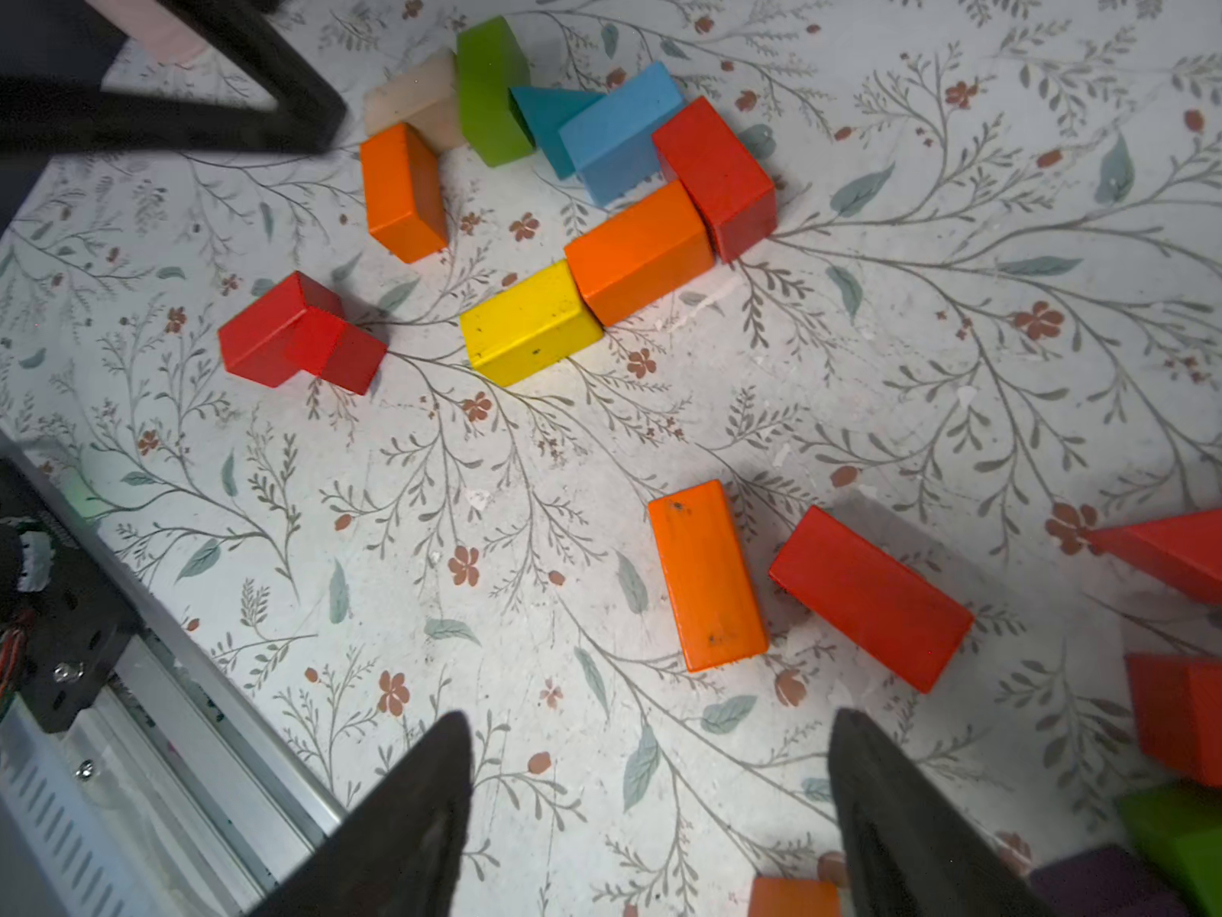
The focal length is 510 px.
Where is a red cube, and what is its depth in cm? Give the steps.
Position in the image: (705, 157)
Edges: (676, 114), (760, 240)
Size in the image = sqrt((760 - 676)^2 + (240 - 114)^2) = 151 px
True size: about 6.6 cm
Depth = focal length * true size / size in the image = 510 * 6.6 / 151 = 22.3 cm
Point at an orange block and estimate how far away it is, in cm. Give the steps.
Position in the image: (644, 253)
Edges: (579, 291), (701, 219)
Size in the image = sqrt((701 - 579)^2 + (291 - 219)^2) = 142 px
True size: about 6.0 cm
Depth = focal length * true size / size in the image = 510 * 6.0 / 142 = 21.5 cm
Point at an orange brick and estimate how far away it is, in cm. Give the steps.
Position in the image: (715, 606)
Edges: (667, 586), (745, 564)
Size in the image = sqrt((745 - 667)^2 + (586 - 564)^2) = 81 px
True size: about 2.9 cm
Depth = focal length * true size / size in the image = 510 * 2.9 / 81 = 18.3 cm
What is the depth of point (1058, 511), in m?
0.187
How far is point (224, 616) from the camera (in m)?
0.276
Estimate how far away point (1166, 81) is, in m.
0.210
